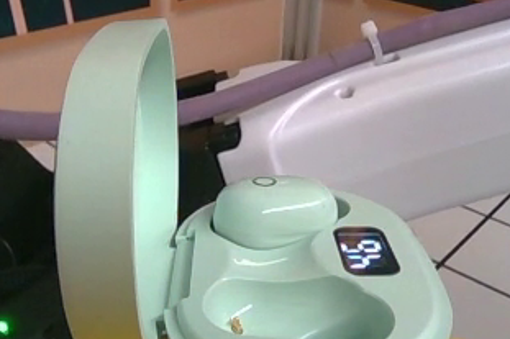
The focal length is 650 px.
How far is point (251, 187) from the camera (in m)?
0.109
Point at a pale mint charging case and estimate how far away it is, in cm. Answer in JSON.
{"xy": [268, 271], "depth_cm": 9.7}
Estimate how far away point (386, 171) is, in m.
0.205
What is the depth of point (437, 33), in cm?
21.4
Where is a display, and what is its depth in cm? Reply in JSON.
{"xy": [366, 253], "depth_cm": 10.0}
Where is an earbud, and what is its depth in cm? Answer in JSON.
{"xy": [259, 212], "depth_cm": 10.5}
